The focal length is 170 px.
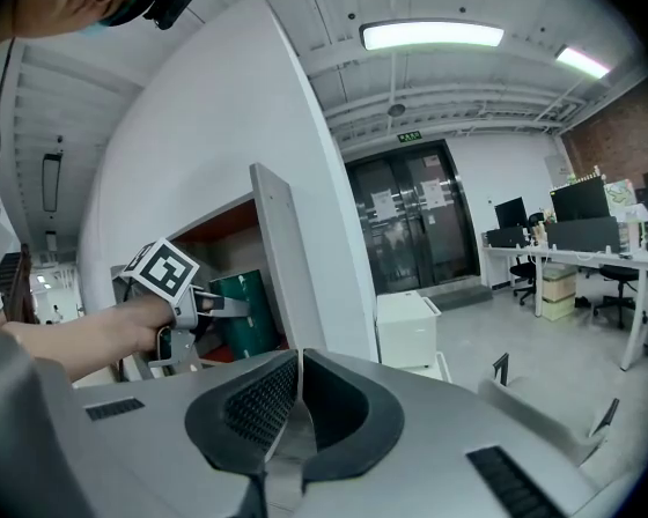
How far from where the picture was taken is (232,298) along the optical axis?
268 mm

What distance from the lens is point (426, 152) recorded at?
249.0cm

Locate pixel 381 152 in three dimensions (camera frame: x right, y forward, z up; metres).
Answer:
(0.985, 2.628, 1.787)

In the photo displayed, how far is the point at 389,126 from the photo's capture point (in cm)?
202.3

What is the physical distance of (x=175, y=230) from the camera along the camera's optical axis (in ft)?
1.511

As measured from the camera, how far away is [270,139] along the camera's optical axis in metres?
0.365

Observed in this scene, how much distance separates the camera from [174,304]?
0.165 metres

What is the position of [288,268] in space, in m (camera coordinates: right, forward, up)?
(-0.055, 0.270, -0.016)

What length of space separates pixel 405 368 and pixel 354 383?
35.16 inches

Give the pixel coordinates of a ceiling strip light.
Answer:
(434, 35)

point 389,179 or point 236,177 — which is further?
point 389,179

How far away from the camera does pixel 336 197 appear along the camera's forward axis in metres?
0.342

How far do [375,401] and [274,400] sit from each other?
54mm

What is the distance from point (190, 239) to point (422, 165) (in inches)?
130.46

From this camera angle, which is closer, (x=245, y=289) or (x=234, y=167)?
(x=245, y=289)

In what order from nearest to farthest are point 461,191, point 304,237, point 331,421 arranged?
point 331,421
point 304,237
point 461,191

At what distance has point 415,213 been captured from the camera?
2.661m

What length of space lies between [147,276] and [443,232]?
128.53 inches
